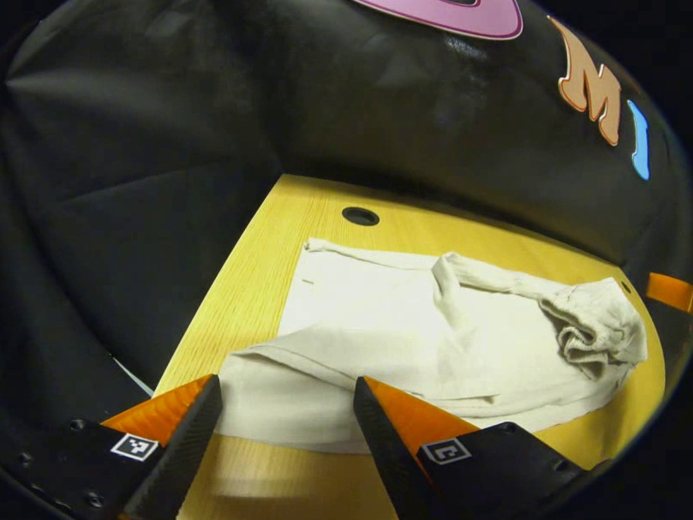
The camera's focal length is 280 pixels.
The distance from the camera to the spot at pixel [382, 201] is 45 cm.
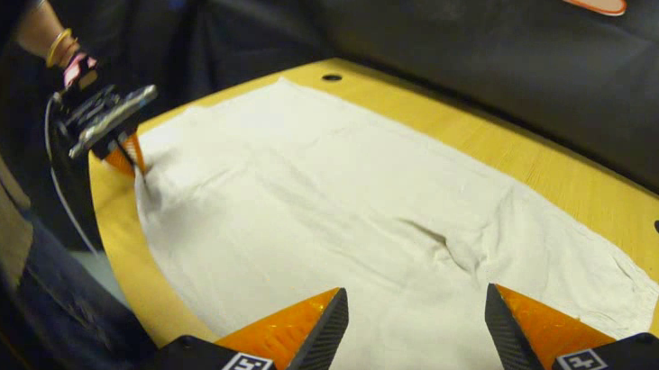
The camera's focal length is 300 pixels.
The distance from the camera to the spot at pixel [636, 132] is 32 cm.
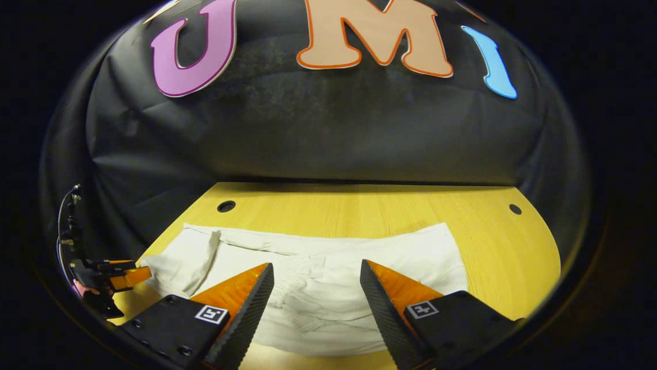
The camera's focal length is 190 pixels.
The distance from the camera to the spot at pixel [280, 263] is 29 cm.
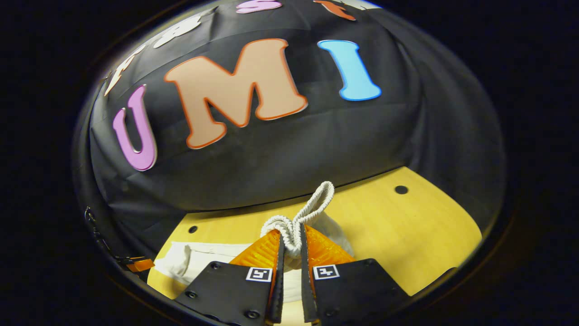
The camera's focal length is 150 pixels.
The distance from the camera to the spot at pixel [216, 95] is 33 cm.
